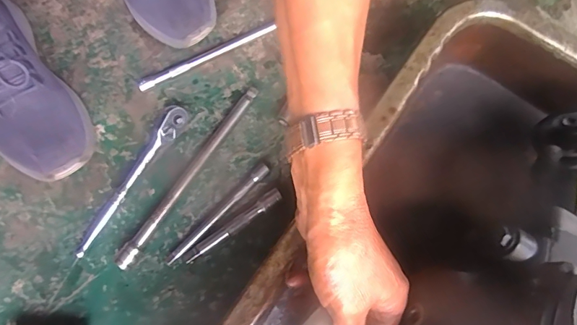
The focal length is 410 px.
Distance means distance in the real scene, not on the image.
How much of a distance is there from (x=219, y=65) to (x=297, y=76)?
279 mm

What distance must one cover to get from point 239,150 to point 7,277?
28.7 centimetres

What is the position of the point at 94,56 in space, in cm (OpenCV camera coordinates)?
(-24.7, -13.5, 52.3)

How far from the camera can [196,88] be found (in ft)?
1.690

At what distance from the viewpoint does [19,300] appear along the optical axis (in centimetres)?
44.4

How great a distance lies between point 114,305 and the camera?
17.45 inches

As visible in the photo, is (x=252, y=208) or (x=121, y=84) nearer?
(x=252, y=208)

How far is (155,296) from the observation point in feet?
1.467

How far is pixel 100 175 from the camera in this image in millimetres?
482

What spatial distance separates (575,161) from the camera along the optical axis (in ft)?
1.229

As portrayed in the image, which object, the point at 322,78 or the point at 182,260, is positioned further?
the point at 182,260

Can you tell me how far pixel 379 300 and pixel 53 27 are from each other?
523 mm

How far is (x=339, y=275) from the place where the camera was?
0.797 feet

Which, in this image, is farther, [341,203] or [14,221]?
[14,221]

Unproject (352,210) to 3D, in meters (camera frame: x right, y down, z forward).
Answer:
(0.040, 0.030, 0.254)

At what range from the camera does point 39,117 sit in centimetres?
44.5

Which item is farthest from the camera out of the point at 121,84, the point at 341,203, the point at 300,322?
the point at 121,84

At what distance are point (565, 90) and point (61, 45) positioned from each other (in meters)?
0.605

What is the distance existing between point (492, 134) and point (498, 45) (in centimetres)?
10.2

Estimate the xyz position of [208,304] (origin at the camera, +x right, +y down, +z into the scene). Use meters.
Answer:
(-0.086, 0.151, 0.440)

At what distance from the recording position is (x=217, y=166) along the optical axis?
1.607 ft

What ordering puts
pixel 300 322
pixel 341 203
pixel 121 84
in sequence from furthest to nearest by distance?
pixel 121 84, pixel 300 322, pixel 341 203
